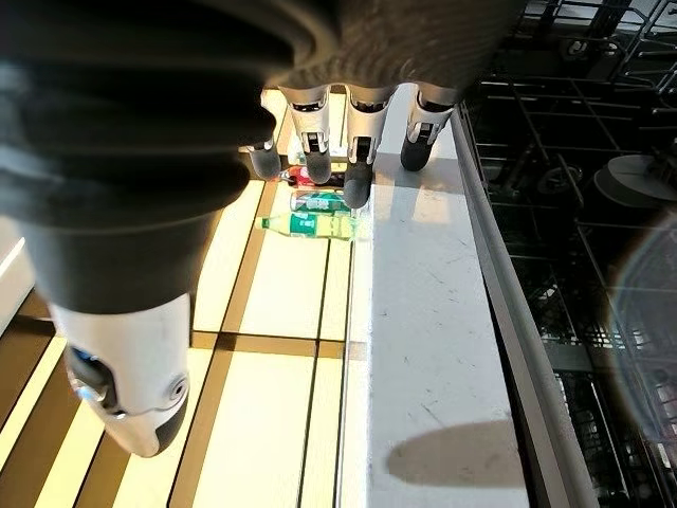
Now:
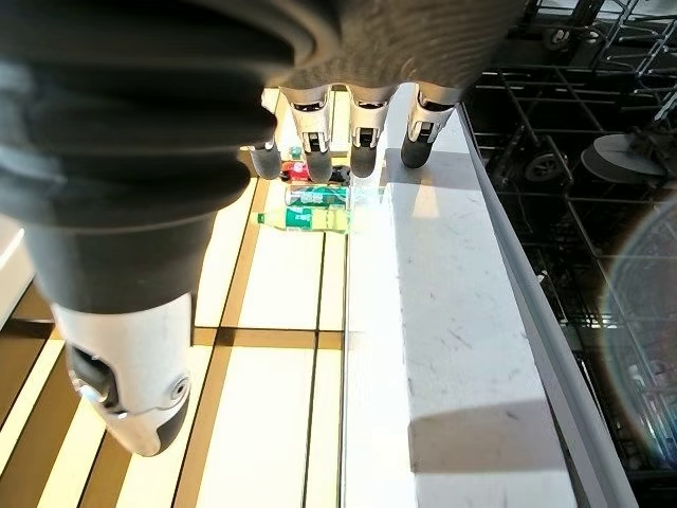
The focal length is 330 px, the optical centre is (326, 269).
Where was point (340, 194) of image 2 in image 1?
[345, 200]
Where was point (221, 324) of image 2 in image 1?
[222, 329]
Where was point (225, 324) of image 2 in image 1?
[226, 329]
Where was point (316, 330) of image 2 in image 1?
[317, 339]
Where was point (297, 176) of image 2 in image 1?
[304, 181]
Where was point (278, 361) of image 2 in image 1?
[278, 367]
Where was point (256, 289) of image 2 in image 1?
[259, 294]
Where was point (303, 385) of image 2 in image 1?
[301, 393]
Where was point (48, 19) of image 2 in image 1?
on the gripper
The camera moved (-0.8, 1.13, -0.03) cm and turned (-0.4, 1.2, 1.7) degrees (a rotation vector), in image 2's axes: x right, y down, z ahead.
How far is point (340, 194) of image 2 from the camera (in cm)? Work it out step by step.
Match in image 1: (345, 200)
Lens distortion: small
Corrected for the turn = (345, 200) rotated by (0.4, -1.2, -1.7) degrees = (336, 197)
Parallax in x = 336 - 340 = -4 px, too small to triangulate
Depth: about 69.8 cm
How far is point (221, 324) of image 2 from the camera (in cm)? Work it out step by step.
Match in image 1: (222, 329)
Lens distortion: small
Corrected for the turn = (222, 329) rotated by (0.4, -1.2, -1.7) degrees = (216, 330)
Parallax in y = 330 - 324 = 6 px, too small to triangulate
Depth: about 67.4 cm
